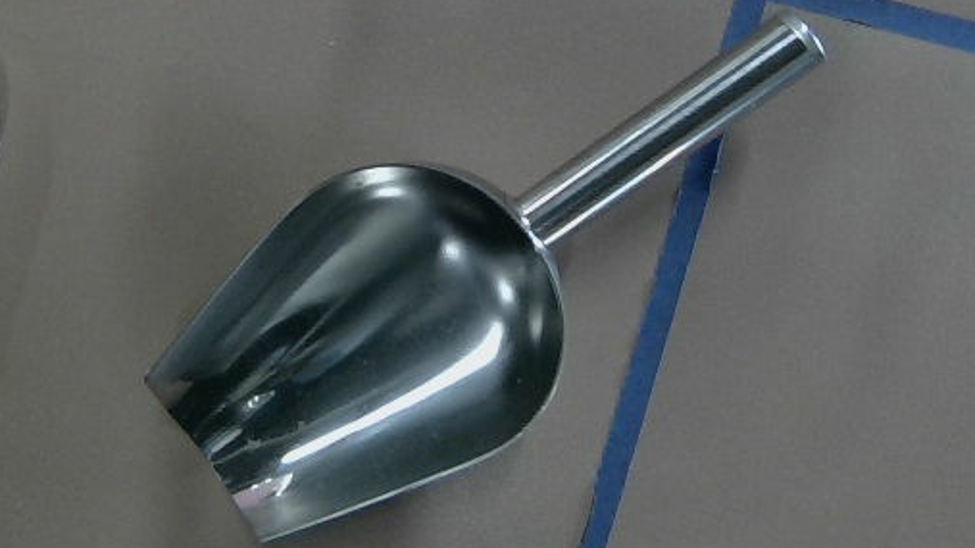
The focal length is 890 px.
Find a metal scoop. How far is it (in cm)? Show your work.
Position in the image: (375, 350)
Edges: (210, 463), (807, 28)
Apparent size = sqrt((807 - 210)^2 + (463 - 28)^2) = 739 px
True size ≈ 23.0 cm
Distance from the camera = focal length * true size / apparent size = 890 * 23.0 / 739 = 27.7 cm
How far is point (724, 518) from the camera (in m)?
0.301
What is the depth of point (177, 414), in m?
0.296
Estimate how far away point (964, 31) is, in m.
0.290
